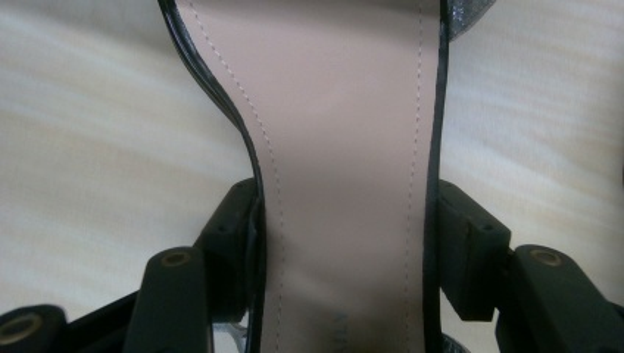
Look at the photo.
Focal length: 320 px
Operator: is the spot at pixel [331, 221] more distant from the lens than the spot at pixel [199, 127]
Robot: No.
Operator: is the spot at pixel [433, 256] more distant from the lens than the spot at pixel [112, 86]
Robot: No.
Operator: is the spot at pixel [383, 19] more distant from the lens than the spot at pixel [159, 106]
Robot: No.
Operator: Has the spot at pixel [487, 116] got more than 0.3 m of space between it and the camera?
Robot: No.
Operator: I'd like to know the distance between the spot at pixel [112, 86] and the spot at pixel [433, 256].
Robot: Roughly 0.16 m.
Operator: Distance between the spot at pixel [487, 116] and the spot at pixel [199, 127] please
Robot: Roughly 0.13 m.
